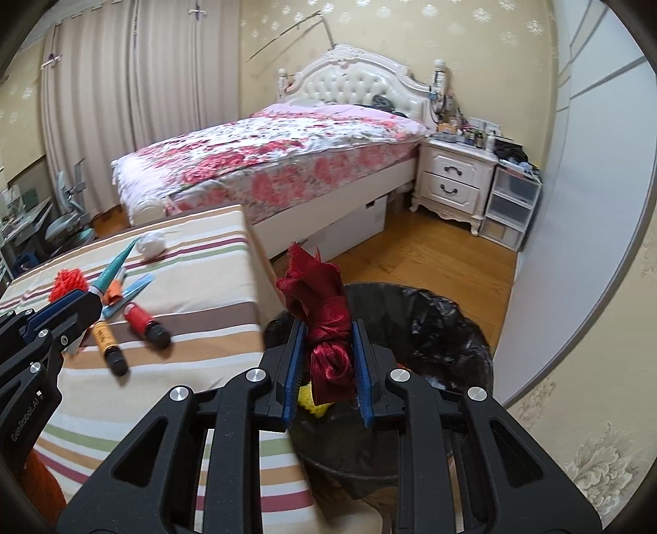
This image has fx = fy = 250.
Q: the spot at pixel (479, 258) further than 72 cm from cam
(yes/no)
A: yes
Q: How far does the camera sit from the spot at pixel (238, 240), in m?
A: roughly 0.328 m
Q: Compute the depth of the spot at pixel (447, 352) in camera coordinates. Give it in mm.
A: roughly 306 mm
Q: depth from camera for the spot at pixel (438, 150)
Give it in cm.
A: roughly 141.6 cm
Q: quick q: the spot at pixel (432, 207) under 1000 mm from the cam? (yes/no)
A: no
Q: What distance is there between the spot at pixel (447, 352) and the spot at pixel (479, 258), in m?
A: roughly 1.289 m
